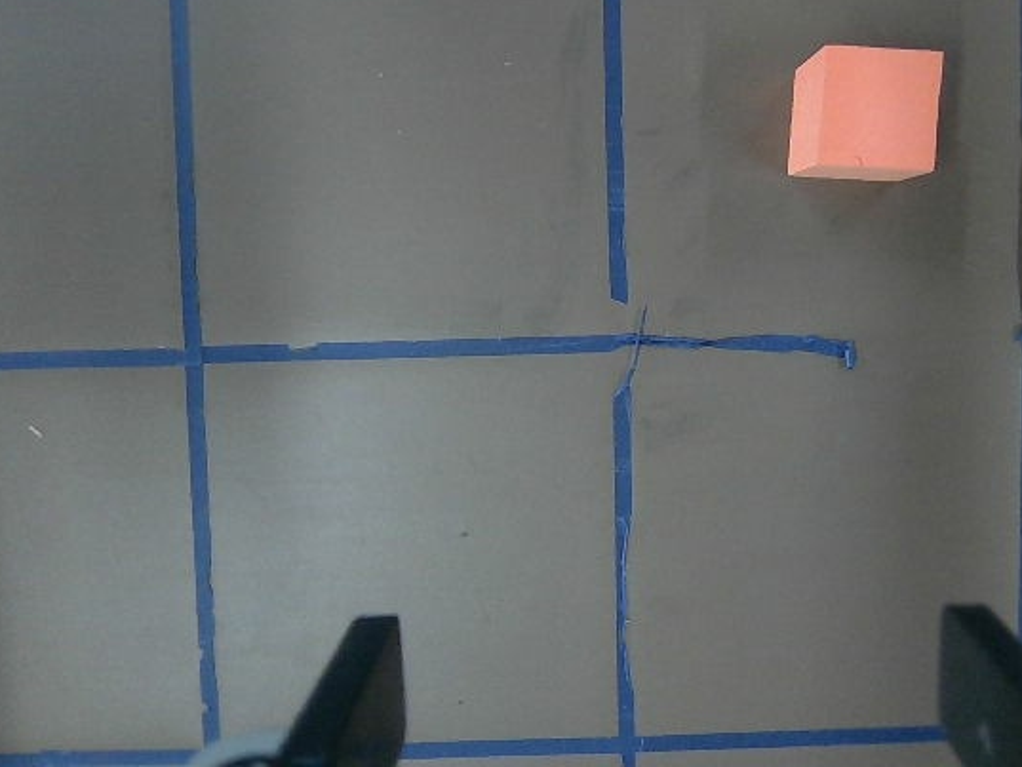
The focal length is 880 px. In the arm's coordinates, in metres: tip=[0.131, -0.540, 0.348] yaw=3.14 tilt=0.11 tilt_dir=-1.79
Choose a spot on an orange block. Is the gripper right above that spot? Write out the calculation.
Orange block: pixel (864, 118)
Going straight down, the gripper lands at: (612, 416)
Error right in the picture ≈ 0.127 m
Error up in the picture ≈ 0.153 m
Picture right, in the arm's axes = (cos(yaw), sin(yaw)) = (cos(3.14), sin(3.14)) = (-1.000, 0.002)
Picture up, in the arm's axes = (-sin(yaw), cos(yaw)) = (-0.002, -1.000)
Move = error right × picture right + error up × picture up = 0.127 × (-1.000, 0.002) + 0.153 × (-0.002, -1.000) = (-0.127, -0.153) m
Target = tip + move = (0.131, -0.540) + (-0.127, -0.153) = (0.004, -0.693) m
Distance to move = √((-0.127)² + (-0.153)²) = 0.199 m
Lined up (within 0.02 m)? 0.199 ≥ 0.02, so no
